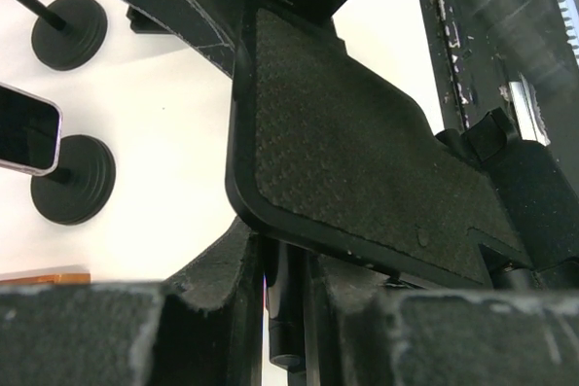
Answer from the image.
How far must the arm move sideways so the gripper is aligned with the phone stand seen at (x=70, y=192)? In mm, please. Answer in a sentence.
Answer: Measured sideways from the fingers, the position of the phone stand seen at (x=70, y=192) is 259mm to the left.
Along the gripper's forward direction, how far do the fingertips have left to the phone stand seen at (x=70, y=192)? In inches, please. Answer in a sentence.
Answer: The fingertips would draw even with the phone stand seen at (x=70, y=192) after a forward move of 8.0in.
